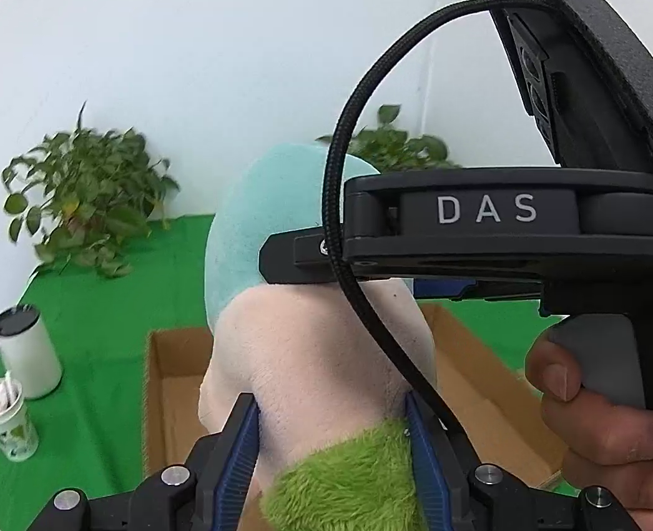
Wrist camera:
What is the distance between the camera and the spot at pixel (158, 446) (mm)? ~431 mm.
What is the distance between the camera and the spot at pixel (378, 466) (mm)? ~102 mm.
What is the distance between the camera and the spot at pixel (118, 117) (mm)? ~964 mm.
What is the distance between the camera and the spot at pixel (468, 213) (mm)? ~67 mm.
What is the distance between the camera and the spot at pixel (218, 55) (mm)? ~946 mm.
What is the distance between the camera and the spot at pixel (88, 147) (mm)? ~974 mm.
